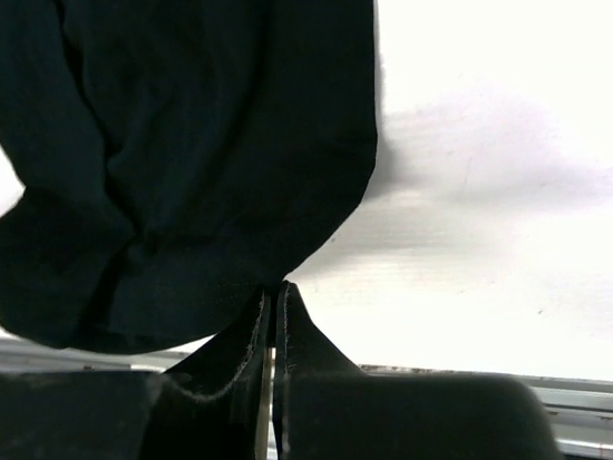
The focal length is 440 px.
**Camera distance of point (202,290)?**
About 9.0 in.

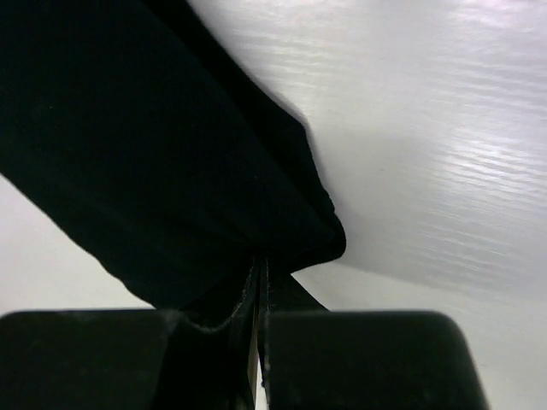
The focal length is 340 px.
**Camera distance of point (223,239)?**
About 6.1 in.

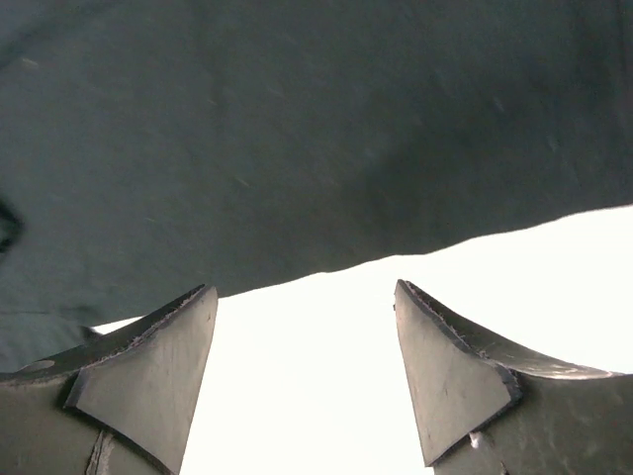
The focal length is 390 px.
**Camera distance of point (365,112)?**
About 8.1 in.

